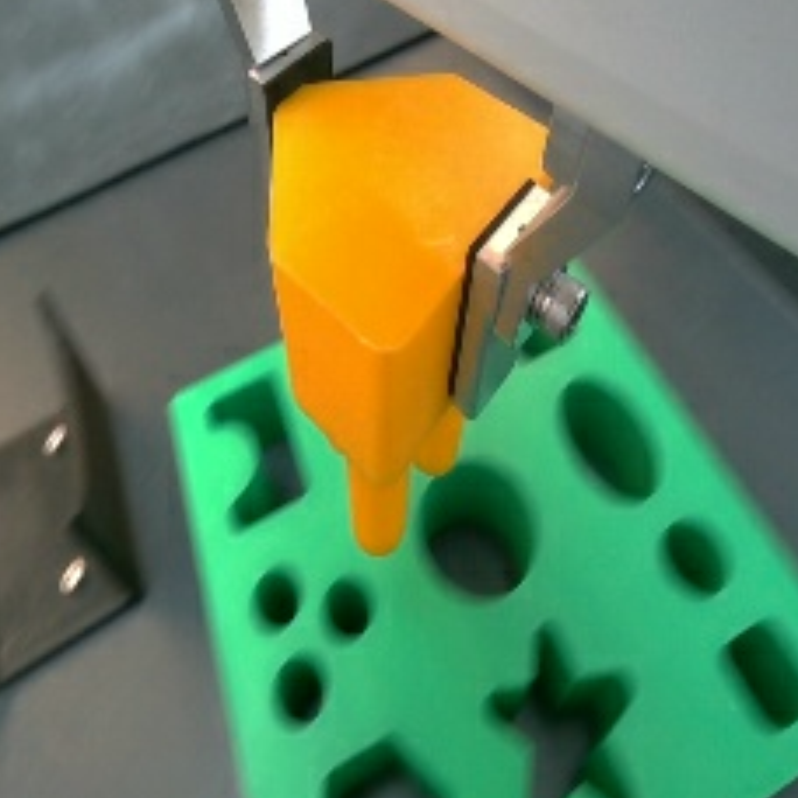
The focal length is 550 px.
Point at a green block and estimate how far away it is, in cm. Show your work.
Pixel: (589, 558)
Endpoints: (214, 641), (781, 548)
Size in pixels = sqrt((781 - 214)^2 + (641 - 548)^2) = 575 px
Real size: about 23.8 cm
Depth = focal length * real size / size in pixels = 550 * 23.8 / 575 = 22.8 cm
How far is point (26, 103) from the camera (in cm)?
43.0
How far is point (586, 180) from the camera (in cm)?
9.2
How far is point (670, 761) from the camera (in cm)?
19.5
